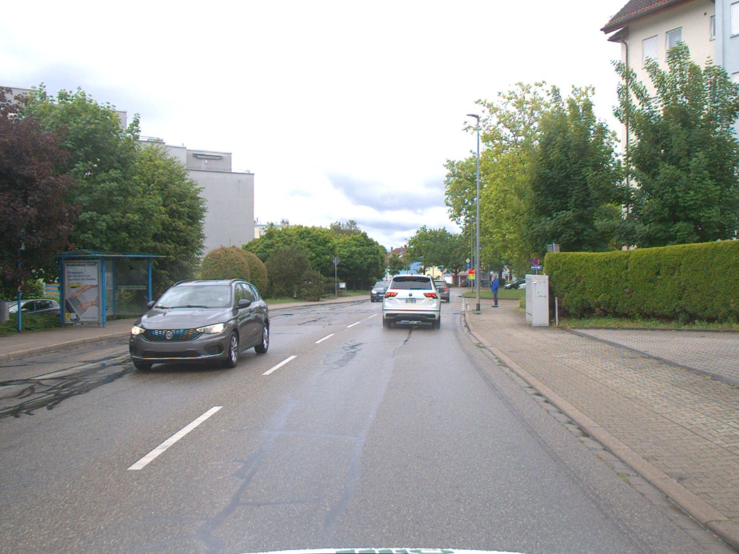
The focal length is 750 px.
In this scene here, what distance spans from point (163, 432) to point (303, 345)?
9.95 metres

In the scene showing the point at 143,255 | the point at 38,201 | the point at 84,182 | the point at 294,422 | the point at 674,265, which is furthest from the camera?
the point at 143,255

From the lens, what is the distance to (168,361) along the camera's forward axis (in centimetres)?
1267

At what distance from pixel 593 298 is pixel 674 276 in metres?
2.83

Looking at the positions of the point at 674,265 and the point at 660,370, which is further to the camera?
the point at 674,265

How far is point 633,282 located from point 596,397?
11.8m

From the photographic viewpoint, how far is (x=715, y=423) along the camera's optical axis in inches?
301

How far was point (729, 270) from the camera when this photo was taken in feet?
59.7

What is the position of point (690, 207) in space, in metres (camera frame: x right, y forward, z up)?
(11.09, 25.97, 2.27)

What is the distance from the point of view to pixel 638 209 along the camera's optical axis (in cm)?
2794

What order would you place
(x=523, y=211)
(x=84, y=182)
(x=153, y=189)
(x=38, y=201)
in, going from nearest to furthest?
1. (x=38, y=201)
2. (x=84, y=182)
3. (x=153, y=189)
4. (x=523, y=211)

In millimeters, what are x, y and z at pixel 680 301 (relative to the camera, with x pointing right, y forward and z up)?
(8000, 19376, -594)

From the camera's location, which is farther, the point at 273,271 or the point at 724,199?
the point at 273,271

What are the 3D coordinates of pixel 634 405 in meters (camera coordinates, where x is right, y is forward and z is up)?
(3.18, 9.03, -1.47)

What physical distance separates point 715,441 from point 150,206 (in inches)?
933

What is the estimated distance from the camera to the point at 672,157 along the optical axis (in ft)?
88.5

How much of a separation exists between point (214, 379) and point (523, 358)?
603 cm

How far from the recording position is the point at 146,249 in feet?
105

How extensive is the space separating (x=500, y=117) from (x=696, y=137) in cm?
3885

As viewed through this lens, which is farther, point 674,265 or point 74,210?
point 74,210

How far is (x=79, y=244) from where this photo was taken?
83.6 feet

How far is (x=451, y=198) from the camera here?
2824 inches

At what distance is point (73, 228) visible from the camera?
2486cm
